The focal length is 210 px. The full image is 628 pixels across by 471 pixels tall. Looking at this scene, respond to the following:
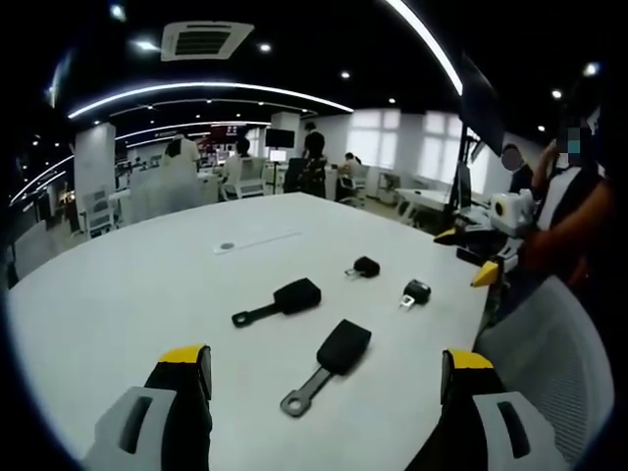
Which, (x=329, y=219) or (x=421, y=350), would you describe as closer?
(x=421, y=350)

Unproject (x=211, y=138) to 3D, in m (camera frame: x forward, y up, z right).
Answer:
(2.667, 1.872, -1.869)

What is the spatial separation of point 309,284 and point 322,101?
533.8cm

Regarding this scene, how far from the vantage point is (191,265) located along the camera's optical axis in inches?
17.35

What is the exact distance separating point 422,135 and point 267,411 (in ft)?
14.764

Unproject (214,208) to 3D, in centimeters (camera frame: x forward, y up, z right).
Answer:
(91.0, 22.0, -54.9)

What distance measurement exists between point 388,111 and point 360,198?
214.7 centimetres

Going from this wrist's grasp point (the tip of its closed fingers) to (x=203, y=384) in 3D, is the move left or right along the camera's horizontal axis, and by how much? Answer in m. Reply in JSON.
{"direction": "left", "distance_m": 0.060}

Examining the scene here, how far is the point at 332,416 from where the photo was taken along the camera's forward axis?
18.5 centimetres

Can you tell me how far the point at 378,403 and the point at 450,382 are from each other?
18.5 cm

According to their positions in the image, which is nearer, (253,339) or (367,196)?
(253,339)

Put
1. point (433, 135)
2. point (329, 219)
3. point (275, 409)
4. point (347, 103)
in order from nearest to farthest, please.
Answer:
point (275, 409) < point (329, 219) < point (433, 135) < point (347, 103)

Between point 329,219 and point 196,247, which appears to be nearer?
point 196,247

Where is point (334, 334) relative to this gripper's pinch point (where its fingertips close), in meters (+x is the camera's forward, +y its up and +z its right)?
(0.158, -0.054, 0.009)

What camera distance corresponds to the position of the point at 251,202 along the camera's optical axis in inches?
40.74

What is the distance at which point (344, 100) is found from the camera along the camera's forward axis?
4149mm

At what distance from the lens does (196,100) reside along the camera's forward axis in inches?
128.69

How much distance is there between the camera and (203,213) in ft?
2.742

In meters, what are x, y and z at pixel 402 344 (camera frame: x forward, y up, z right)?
(0.290, -0.146, 0.122)

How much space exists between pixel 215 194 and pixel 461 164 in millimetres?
3102

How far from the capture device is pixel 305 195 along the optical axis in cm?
126.3

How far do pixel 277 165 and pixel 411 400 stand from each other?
3.960 metres

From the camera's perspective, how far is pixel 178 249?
19.88 inches

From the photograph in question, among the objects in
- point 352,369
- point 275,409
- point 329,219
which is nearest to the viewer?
point 275,409

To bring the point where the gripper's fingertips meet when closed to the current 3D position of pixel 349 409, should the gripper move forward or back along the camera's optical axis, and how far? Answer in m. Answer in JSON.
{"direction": "forward", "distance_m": 0.078}

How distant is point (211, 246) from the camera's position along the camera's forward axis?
53.8 cm

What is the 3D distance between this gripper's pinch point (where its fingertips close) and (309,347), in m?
0.184
